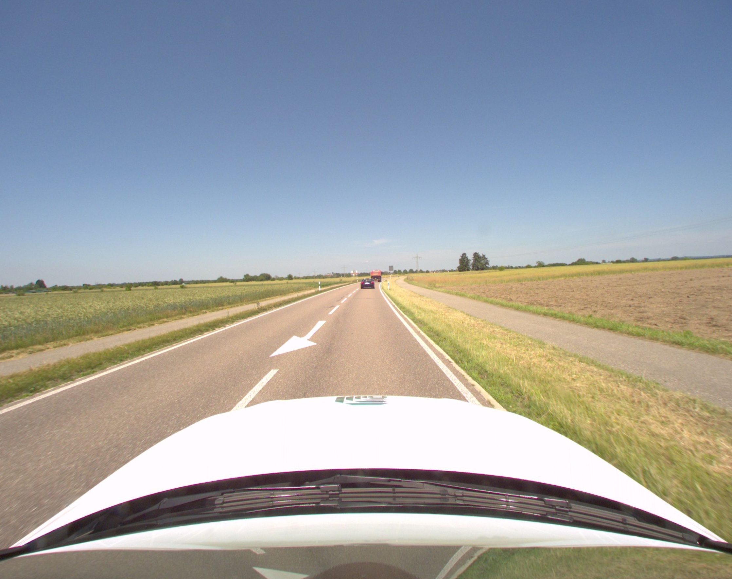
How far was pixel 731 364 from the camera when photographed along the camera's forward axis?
20.5 ft

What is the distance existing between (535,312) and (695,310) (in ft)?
20.1

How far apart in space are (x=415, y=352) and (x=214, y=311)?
62.4 ft

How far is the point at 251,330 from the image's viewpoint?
932 cm

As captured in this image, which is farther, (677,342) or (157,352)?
(677,342)

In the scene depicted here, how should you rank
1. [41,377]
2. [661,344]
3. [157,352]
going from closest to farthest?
[41,377], [157,352], [661,344]

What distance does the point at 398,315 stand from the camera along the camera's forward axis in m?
12.5

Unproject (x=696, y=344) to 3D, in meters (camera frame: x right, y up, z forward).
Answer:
(7.52, -1.22, 7.55)

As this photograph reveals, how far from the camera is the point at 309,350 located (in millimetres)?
6657

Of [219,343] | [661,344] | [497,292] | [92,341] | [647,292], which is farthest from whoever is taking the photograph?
[497,292]

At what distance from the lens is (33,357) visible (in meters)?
9.16

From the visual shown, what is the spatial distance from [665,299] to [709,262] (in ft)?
196

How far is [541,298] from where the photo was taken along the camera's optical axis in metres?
21.7

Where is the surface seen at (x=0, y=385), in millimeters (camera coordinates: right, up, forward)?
(-5479, -1410, 4649)

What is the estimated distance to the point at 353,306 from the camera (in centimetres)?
1637

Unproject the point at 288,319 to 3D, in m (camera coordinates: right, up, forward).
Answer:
(-2.90, -1.07, 11.68)

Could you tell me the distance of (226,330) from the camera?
9.33 m

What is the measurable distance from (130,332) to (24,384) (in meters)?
10.2

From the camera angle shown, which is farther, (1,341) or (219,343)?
(1,341)

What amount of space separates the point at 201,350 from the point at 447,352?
204 inches

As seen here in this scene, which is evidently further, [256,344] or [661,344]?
[661,344]

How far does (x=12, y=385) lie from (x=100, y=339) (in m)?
9.02

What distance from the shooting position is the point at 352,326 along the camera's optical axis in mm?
9841
